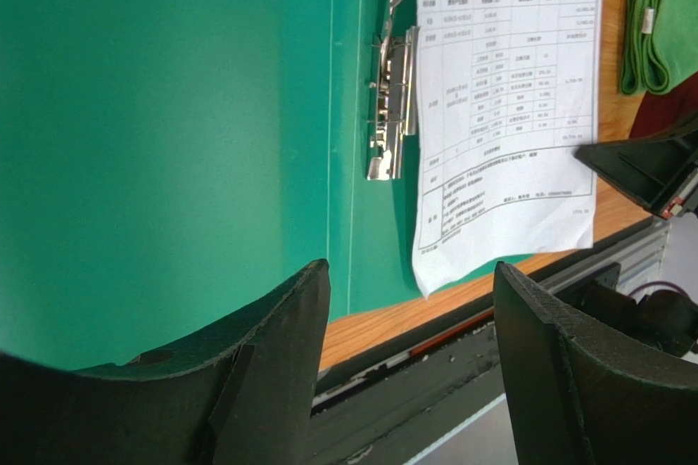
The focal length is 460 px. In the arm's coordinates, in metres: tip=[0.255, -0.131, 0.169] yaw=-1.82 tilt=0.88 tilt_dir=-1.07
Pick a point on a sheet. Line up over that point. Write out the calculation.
Sheet: pixel (508, 12)
Going straight down, the gripper lands at: (226, 180)
Gap right in the picture ≈ 0.243 m
Gap up in the picture ≈ 0.107 m
Picture right, in the arm's axes = (cos(yaw), sin(yaw)) = (cos(-1.82), sin(-1.82)) = (-0.247, -0.969)
Picture up, in the arm's axes = (-sin(yaw), cos(yaw)) = (0.969, -0.247)
Move = gap right * picture right + gap up * picture up = 0.243 * (-0.247, -0.969) + 0.107 * (0.969, -0.247) = (0.044, -0.262) m
Target = tip + move = (0.255, -0.131) + (0.044, -0.262) = (0.299, -0.393) m
Length of the move = sqrt(0.044^2 + (-0.262)^2) = 0.266 m
Lined up already (within 0.02 m)? 0.266 >= 0.02, so no
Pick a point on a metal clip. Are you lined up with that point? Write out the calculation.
Metal clip: pixel (392, 107)
Going straight down, the gripper lands at: (226, 180)
Gap right in the picture ≈ 0.119 m
Gap up in the picture ≈ 0.035 m
Picture right, in the arm's axes = (cos(yaw), sin(yaw)) = (cos(-1.82), sin(-1.82)) = (-0.247, -0.969)
Picture up, in the arm's axes = (-sin(yaw), cos(yaw)) = (0.969, -0.247)
Move = gap right * picture right + gap up * picture up = 0.119 * (-0.247, -0.969) + 0.035 * (0.969, -0.247) = (0.005, -0.124) m
Target = tip + move = (0.255, -0.131) + (0.005, -0.124) = (0.260, -0.255) m
Length of the move = sqrt(0.005^2 + (-0.124)^2) = 0.124 m
Lined up (within 0.02 m)? 0.124 >= 0.02, so no
